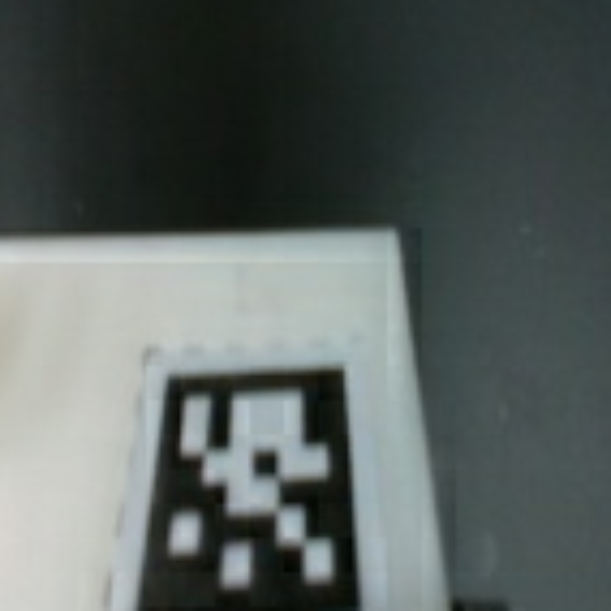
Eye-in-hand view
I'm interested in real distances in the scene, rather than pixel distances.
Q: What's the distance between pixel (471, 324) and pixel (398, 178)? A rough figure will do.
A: approx. 3 centimeters
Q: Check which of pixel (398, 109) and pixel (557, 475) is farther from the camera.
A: pixel (557, 475)
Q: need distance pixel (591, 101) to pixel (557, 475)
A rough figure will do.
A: approx. 5 centimeters
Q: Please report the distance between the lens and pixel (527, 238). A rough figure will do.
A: approx. 15 centimeters
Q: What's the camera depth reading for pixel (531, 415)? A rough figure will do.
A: approx. 16 centimeters
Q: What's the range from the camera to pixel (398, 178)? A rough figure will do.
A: approx. 15 centimeters
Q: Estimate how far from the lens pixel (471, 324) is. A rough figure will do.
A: approx. 16 centimeters
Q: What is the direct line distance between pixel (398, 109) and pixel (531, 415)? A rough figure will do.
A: approx. 6 centimeters
